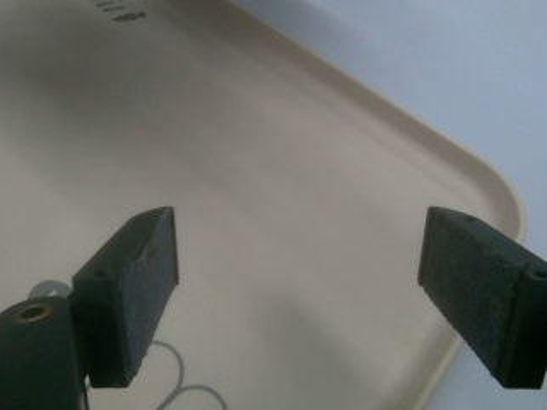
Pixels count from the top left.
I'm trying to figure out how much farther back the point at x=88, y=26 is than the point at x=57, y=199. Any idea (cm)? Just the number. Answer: 6.0
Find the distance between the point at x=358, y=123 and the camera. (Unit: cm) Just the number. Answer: 20.2
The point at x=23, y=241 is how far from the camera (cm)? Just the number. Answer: 14.8
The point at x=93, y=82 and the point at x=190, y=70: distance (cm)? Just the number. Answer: 5.3
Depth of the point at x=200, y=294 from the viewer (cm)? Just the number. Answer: 14.5
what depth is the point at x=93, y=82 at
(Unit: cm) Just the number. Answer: 19.7
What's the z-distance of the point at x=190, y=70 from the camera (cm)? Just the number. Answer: 20.9
